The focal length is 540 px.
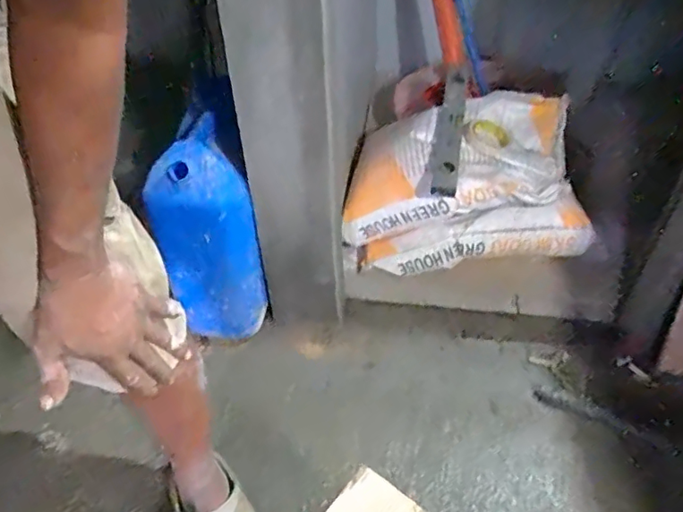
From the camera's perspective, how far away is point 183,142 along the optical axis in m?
0.83

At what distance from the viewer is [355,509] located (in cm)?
53.9

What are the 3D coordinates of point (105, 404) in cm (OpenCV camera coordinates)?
(-45.6, 28.6, 103.8)

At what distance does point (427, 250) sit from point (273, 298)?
0.36 metres

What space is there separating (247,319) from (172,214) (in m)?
0.34

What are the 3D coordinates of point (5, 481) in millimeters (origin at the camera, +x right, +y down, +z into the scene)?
(-595, 399, 957)

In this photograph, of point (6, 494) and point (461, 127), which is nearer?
point (6, 494)

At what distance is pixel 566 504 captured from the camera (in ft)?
2.94

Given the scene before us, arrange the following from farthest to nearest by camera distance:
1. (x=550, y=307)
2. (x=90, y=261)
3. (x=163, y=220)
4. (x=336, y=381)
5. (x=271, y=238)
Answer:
(x=550, y=307)
(x=336, y=381)
(x=271, y=238)
(x=163, y=220)
(x=90, y=261)

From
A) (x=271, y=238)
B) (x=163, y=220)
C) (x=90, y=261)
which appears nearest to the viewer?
(x=90, y=261)

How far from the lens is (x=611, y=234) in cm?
111.4

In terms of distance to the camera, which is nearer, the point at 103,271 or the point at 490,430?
the point at 103,271

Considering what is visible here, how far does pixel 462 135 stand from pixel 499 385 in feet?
1.74

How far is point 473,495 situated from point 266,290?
21.43 inches

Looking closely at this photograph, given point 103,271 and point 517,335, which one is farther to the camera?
point 517,335

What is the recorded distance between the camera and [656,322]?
108.0 cm

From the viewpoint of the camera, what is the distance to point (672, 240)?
993mm

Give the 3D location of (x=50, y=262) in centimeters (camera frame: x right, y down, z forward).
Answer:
(-26.0, 0.6, 48.1)

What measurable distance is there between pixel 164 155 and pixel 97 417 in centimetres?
53.3

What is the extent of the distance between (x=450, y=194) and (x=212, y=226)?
1.566ft

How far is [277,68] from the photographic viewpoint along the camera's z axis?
2.493ft

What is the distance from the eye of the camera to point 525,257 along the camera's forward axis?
1202 millimetres

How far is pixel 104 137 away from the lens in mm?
424
